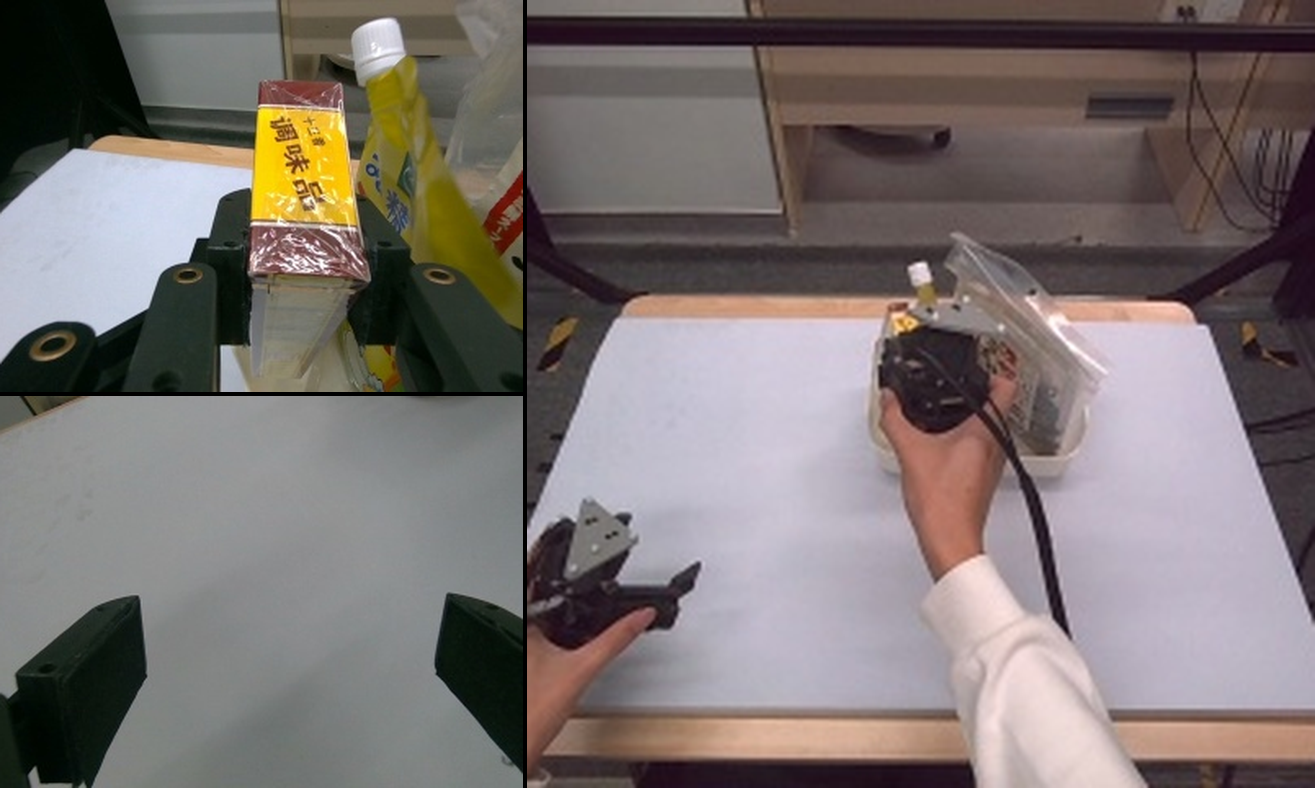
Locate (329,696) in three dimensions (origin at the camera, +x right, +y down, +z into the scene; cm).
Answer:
(2.8, 4.4, 14.9)

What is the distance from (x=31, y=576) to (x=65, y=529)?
4.1cm

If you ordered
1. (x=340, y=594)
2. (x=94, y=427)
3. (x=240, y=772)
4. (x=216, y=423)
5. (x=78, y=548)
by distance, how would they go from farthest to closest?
(x=94, y=427) → (x=216, y=423) → (x=78, y=548) → (x=340, y=594) → (x=240, y=772)

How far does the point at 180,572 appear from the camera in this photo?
0.20m

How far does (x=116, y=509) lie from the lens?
24.3cm

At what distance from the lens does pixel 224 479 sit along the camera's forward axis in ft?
0.80

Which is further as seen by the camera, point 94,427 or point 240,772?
point 94,427

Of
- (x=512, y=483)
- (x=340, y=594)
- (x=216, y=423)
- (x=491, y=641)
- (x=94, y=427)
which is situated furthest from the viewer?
(x=94, y=427)

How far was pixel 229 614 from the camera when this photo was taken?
0.592 ft

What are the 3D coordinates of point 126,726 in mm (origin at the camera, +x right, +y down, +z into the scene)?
(-60, 60, 155)

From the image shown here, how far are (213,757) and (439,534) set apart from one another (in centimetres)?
15.7

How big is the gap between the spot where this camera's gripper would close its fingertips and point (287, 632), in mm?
58

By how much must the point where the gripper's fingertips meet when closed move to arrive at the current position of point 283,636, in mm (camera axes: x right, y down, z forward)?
(3, 14, 55)

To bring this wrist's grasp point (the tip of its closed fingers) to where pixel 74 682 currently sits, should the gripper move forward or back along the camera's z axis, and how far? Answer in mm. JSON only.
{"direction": "back", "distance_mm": 50}

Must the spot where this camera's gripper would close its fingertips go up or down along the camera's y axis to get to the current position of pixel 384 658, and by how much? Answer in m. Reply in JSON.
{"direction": "down", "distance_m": 0.021}

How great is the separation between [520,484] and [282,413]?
6.76 inches

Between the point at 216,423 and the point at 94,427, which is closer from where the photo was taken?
the point at 216,423

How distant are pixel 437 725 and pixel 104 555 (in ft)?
0.65

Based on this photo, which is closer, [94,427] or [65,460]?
[65,460]

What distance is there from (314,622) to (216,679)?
53mm

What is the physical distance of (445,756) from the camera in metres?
0.13

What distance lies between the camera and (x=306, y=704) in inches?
5.87

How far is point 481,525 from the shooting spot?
188mm

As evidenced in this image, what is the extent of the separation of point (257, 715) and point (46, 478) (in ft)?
0.85

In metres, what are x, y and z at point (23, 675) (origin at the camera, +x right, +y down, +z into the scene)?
(-0.042, 0.015, 0.061)

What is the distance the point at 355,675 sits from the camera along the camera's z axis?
0.15 m

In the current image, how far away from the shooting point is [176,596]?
0.19 meters
